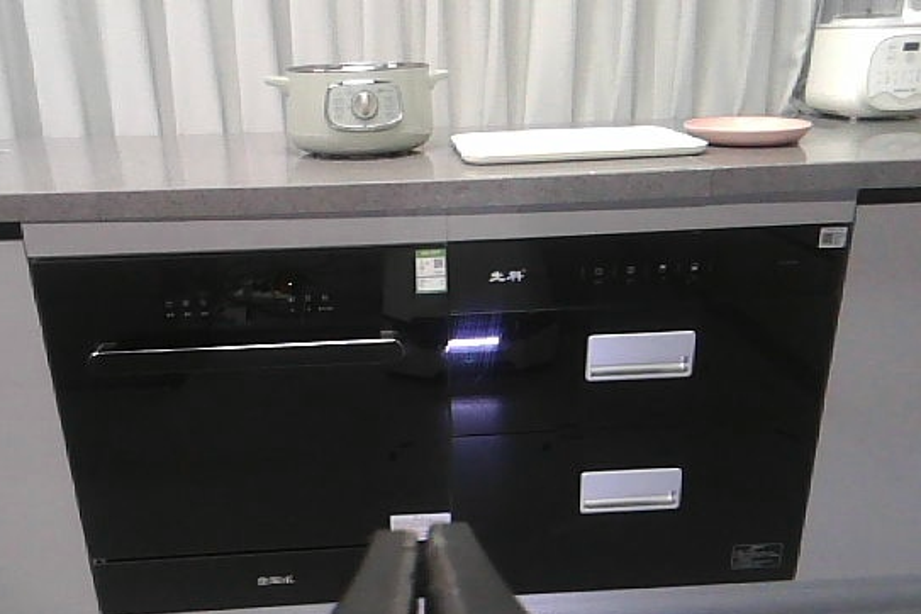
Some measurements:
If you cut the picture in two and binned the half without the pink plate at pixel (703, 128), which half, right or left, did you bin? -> left
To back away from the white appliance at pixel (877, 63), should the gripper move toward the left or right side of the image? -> left
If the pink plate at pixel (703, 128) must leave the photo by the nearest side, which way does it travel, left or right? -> right
